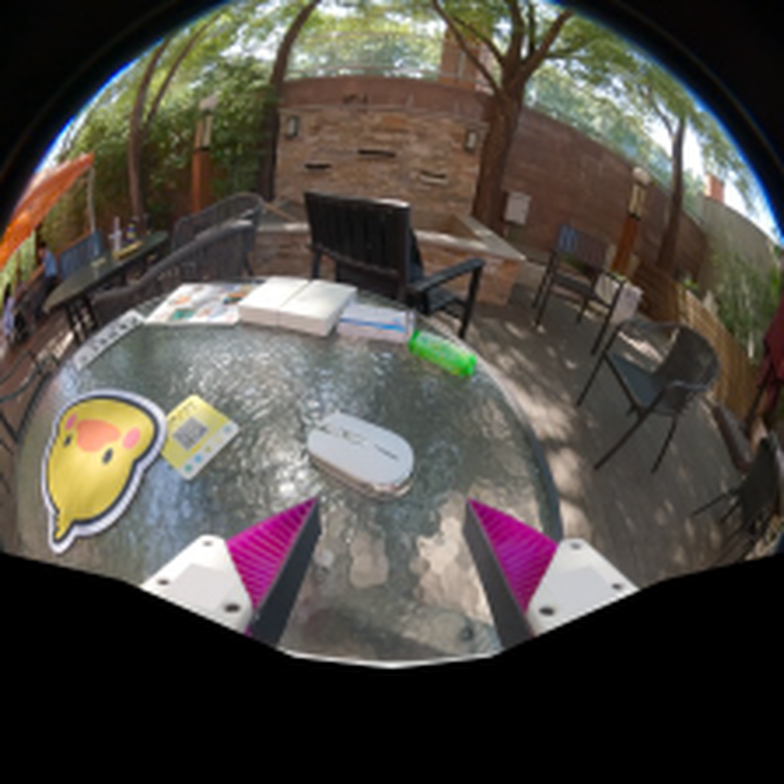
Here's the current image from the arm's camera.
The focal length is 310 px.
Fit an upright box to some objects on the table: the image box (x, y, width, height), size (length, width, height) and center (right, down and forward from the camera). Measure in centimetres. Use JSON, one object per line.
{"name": "white oval case", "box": [308, 413, 105, 84], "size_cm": [9.4, 5.6, 1.9], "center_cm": [-2.6, 5.8, 26.4]}

